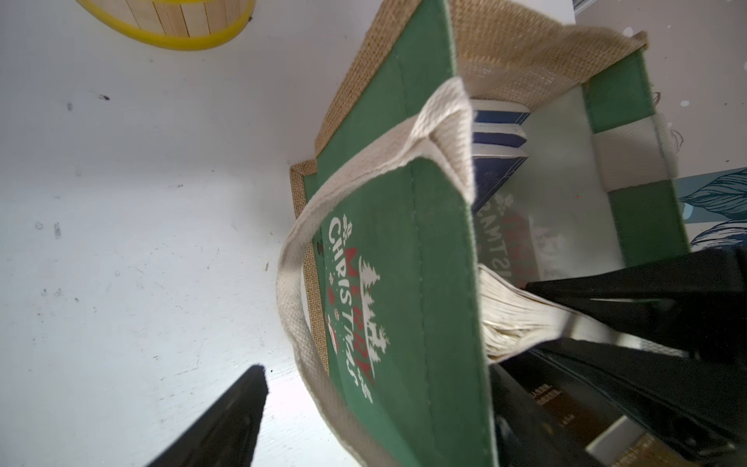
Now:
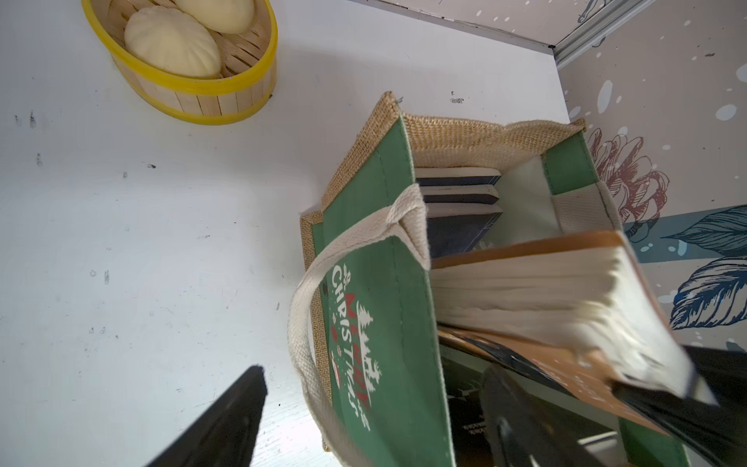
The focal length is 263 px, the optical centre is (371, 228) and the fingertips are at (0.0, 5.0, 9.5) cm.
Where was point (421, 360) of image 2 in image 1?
[449, 327]
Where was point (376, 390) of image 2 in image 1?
[380, 360]
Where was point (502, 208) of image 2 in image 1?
[527, 152]
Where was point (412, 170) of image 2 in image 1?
[452, 59]
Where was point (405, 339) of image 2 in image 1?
[425, 300]
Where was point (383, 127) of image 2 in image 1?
[409, 3]
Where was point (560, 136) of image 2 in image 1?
[615, 55]
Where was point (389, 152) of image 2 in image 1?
[415, 45]
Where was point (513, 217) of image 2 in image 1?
[538, 165]
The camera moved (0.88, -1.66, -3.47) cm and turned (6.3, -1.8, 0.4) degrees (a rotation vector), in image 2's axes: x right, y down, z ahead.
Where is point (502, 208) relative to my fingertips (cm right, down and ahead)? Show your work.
Same point in image 1: (527, 152)
Lens distortion: small
Without the rotation = (527, 152) rotated by (-6.3, 1.8, -0.4) degrees = (534, 180)
Disparity in x = 534 - 502 = 32 px
Pixels from centre = 534 - 371 = 163 px
Depth = (focal length * move right - pixels from centre * move ahead) / disparity = (263 * 0.88 - 163 * (-3.47)) / 32 = (231.44 - (-565.61)) / 32 = 797.05 / 32 = 24.9 cm
Right of the camera = (x - centre x) * depth / focal length = (502 - 371) * 24.9 / 263 = 12.4 cm
Down from the camera = (y - centre y) * depth / focal length = (208 - 228) * 24.9 / 263 = -1.9 cm
From the fingertips = (right, down, depth) - fingertips = (12.4, -1.9, 24.9) - (0.0, 5.0, 9.5) = (12.4, -6.9, 15.4) cm
Is that point where the fingertips would close? no
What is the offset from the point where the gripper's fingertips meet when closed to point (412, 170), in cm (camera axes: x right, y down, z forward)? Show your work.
Same point in image 1: (452, 59)
Lens distortion: small
Without the rotation = (452, 59) rotated by (-6.3, 1.8, -0.4) degrees = (455, 95)
Disparity in y = 95 - 170 = -75 px
Pixels from centre = 95 - 228 = -133 px
Depth = (focal length * move down - pixels from centre * move ahead) / disparity = (263 * (-1.66) - (-133) * (-3.47)) / (-75) = (-436.58 - 461.51) / (-75) = -898.09 / (-75) = 12.0 cm
Right of the camera = (x - centre x) * depth / focal length = (412 - 371) * 12.0 / 263 = 1.9 cm
Down from the camera = (y - centre y) * depth / focal length = (170 - 228) * 12.0 / 263 = -2.6 cm
From the fingertips = (right, down, depth) - fingertips = (1.9, -2.6, 12.0) - (0.0, 5.0, 9.5) = (1.9, -7.6, 2.5) cm
Is that point where the fingertips would close? no
